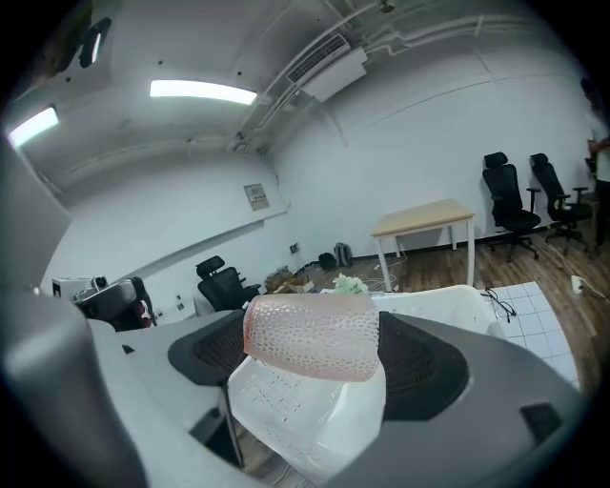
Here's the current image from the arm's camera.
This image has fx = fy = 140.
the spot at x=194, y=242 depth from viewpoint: 1.951 meters.
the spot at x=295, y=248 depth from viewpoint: 3.453 meters.
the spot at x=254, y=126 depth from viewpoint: 2.234 meters.
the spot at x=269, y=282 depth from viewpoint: 2.686 meters.
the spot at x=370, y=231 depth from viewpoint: 2.409 meters.
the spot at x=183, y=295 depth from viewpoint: 1.716 meters.
